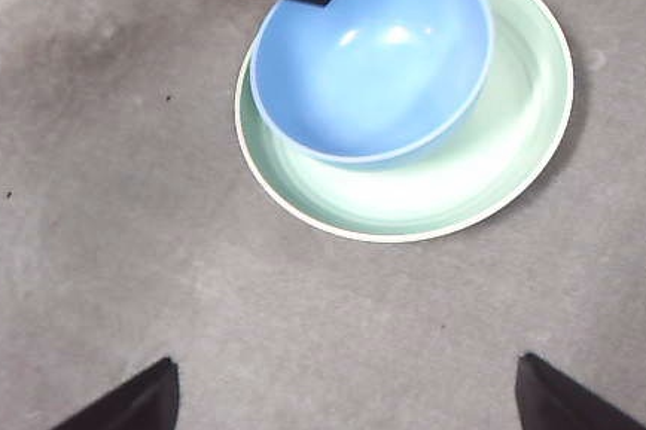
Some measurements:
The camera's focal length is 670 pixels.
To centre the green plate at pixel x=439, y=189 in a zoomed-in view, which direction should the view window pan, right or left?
right

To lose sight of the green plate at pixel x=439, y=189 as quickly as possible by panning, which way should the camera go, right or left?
left

